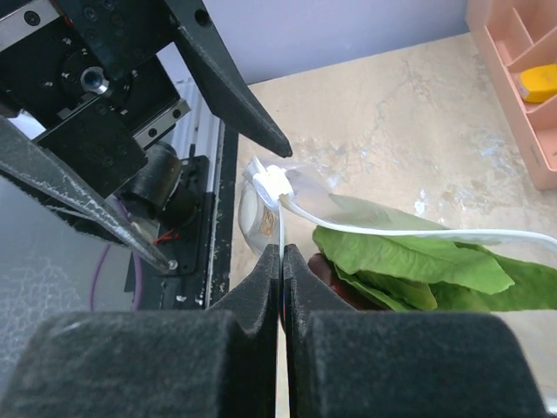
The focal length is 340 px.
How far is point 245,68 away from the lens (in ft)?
2.072

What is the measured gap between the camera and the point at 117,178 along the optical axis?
20.2cm

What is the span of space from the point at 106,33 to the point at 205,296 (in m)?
0.359

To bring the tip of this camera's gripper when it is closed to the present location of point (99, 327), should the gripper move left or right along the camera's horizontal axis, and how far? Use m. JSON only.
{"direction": "left", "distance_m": 0.017}

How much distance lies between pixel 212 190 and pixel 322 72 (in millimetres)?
273

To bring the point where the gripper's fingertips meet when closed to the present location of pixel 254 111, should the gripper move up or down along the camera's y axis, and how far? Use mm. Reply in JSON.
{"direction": "up", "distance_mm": 68}

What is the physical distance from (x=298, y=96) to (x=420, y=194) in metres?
0.267

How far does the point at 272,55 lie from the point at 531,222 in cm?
47.6

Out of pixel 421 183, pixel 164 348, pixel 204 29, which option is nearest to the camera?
pixel 164 348

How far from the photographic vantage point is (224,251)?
48.6 centimetres

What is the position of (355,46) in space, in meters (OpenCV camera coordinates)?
(0.124, -0.291, 0.591)

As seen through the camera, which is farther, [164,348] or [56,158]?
[56,158]

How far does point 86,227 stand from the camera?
187 mm

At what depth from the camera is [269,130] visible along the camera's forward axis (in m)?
0.175

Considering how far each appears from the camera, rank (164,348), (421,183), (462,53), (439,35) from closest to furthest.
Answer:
1. (164,348)
2. (421,183)
3. (462,53)
4. (439,35)

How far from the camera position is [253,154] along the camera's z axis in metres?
0.545

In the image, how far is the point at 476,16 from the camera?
49.6cm

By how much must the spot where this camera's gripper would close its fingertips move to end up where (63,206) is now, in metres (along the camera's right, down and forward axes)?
(-0.109, -0.019, 0.019)

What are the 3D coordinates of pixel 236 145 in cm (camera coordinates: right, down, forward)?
(-7.9, -11.2, 56.6)

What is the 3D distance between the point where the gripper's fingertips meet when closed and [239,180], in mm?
393

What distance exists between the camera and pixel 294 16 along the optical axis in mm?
547

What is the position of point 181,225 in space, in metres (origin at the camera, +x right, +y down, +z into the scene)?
(-0.151, 0.018, 0.502)

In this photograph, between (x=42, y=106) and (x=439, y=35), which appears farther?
(x=439, y=35)

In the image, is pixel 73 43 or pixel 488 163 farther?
pixel 488 163

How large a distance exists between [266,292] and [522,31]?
519 mm

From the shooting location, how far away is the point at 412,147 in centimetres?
46.8

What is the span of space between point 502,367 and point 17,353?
65.6 cm
